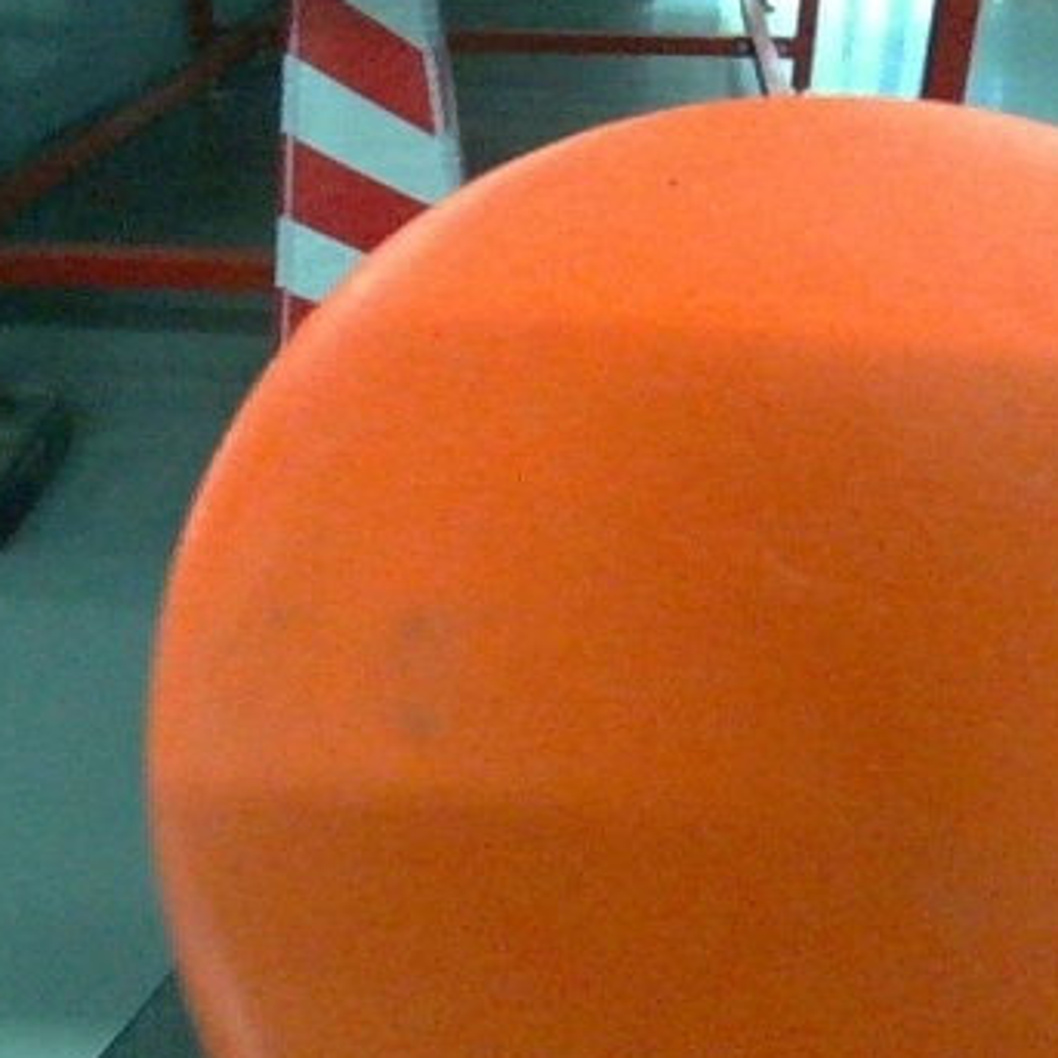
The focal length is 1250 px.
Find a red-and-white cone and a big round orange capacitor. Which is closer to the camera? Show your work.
Red-and-white cone: at (368, 155), depth ≈ 102.7 cm
Big round orange capacitor: at (849, 680), depth ≈ 6.4 cm
Depths: 6.4 < 102.7
Closer to the camera: big round orange capacitor
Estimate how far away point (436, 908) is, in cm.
6.5
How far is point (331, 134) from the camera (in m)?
1.017
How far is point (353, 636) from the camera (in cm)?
6.9
